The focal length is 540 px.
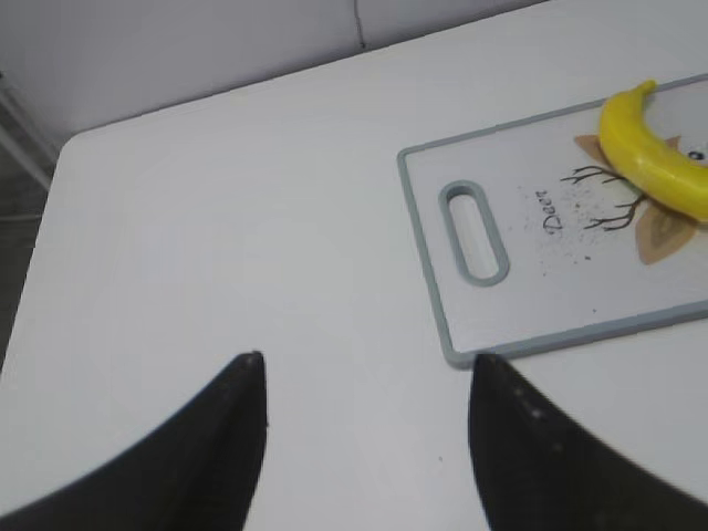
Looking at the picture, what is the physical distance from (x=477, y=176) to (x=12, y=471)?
1.490 ft

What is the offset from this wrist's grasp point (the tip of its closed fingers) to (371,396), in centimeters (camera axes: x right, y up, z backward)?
(0.8, -7.7, -28.2)

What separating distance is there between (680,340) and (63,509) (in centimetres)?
40.9

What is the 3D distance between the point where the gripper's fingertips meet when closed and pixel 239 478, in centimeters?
3.3

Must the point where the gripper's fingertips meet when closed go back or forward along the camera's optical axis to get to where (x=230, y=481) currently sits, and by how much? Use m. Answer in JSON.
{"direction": "back", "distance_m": 0.026}

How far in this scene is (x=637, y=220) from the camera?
43.2cm

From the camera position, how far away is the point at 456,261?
44.5 cm

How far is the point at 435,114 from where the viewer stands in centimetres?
55.6

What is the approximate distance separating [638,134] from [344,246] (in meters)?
0.26

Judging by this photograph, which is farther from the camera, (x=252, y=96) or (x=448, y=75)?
(x=252, y=96)

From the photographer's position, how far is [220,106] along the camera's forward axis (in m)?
0.64

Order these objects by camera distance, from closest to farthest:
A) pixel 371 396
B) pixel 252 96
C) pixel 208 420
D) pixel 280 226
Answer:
1. pixel 208 420
2. pixel 371 396
3. pixel 280 226
4. pixel 252 96

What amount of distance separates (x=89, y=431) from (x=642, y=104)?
534mm

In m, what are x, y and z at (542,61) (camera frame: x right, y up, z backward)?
(0.192, 0.194, -0.567)

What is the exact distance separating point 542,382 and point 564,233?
12.5cm

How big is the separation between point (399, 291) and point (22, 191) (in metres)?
1.68

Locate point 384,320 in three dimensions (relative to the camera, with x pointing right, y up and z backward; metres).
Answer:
(0.022, -0.057, -0.435)

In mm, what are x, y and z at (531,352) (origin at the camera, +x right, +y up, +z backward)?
(126, -75, -393)

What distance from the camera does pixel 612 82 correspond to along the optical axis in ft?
1.74

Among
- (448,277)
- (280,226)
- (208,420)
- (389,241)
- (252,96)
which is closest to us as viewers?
(208,420)

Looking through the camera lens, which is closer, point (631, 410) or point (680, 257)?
point (631, 410)

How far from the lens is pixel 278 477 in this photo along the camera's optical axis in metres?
0.38

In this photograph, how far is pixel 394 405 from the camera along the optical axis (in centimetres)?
39.5

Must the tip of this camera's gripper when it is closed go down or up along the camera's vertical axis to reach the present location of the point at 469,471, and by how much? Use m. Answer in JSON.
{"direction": "down", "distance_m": 0.114}

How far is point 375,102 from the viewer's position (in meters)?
0.59

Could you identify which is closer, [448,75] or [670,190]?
[670,190]

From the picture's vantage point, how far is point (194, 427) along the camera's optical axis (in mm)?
86
